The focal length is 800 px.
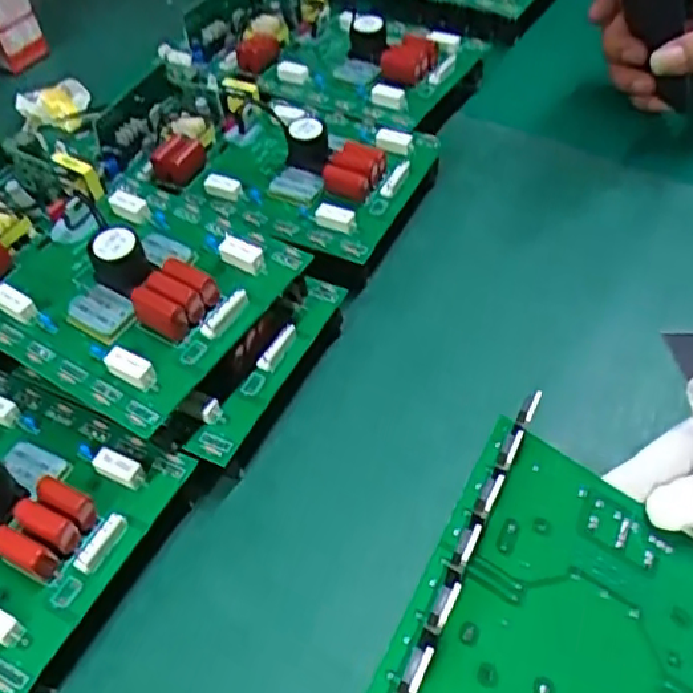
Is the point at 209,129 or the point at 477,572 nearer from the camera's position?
the point at 477,572

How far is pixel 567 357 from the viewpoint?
445 mm

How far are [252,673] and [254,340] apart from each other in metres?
0.159

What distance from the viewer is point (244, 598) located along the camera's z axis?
1.173ft

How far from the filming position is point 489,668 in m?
0.258

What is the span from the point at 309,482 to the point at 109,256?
0.145 metres

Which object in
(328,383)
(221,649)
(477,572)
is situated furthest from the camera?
(328,383)

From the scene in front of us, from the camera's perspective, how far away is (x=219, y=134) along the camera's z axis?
541 mm

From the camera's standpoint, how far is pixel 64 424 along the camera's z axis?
0.397 metres

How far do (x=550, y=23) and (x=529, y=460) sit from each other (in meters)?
0.353

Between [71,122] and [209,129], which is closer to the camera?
[209,129]

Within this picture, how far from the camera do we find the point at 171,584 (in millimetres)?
370

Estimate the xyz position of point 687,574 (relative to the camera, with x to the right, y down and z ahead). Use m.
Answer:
(0.131, 0.088, 0.306)

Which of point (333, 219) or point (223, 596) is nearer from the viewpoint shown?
point (223, 596)

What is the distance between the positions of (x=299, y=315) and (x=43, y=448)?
0.475ft

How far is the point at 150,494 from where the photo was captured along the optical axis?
1.210ft

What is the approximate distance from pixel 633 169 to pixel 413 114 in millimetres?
150

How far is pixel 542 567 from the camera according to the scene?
11.31 inches

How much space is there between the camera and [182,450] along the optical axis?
379mm

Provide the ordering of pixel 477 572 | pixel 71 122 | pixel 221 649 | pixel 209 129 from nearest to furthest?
pixel 477 572, pixel 221 649, pixel 209 129, pixel 71 122

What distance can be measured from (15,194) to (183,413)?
0.511ft

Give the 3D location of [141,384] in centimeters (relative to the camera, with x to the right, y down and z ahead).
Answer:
(-9.3, 1.7, 36.3)

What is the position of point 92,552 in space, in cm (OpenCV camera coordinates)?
(-11.1, 9.0, 34.8)
